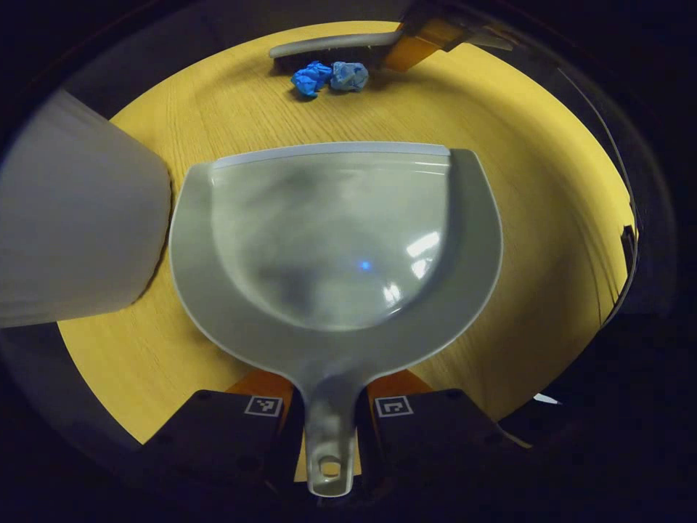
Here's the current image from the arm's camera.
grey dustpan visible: Yes
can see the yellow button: No
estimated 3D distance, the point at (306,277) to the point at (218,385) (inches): 5
